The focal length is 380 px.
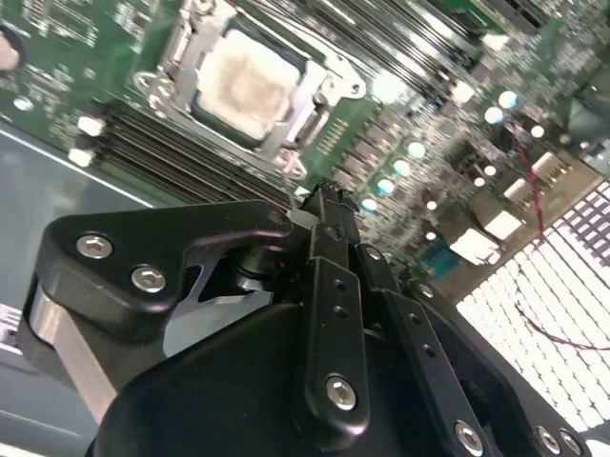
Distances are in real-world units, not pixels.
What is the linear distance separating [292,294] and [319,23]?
136mm

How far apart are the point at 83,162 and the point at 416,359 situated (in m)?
0.199

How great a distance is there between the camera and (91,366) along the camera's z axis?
0.208 ft

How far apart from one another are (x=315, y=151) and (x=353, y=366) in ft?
0.519

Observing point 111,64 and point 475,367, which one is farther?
point 111,64

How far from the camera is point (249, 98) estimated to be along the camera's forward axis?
0.189 m

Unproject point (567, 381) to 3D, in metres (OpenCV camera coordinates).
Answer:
(0.106, 0.062, 0.150)

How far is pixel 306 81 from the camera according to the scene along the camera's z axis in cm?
18.5

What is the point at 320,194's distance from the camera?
15.0cm

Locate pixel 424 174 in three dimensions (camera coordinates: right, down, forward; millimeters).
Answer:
(70, -30, 217)

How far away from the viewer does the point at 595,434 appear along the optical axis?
0.436ft

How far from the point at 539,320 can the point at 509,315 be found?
0.017 m

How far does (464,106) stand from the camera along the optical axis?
0.195 meters

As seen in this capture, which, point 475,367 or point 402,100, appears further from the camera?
point 402,100

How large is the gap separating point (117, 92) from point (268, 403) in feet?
0.628

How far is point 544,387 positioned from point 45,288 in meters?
0.182

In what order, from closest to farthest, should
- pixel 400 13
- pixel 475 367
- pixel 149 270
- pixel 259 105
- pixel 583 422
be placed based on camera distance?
pixel 149 270 → pixel 475 367 → pixel 583 422 → pixel 400 13 → pixel 259 105

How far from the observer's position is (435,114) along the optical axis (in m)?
0.198

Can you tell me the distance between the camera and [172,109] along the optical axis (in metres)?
0.197

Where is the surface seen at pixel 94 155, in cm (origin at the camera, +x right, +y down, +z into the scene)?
(-11.4, -3.9, 20.5)

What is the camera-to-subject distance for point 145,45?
184mm

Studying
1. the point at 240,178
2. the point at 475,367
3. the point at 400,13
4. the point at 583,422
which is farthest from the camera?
the point at 240,178
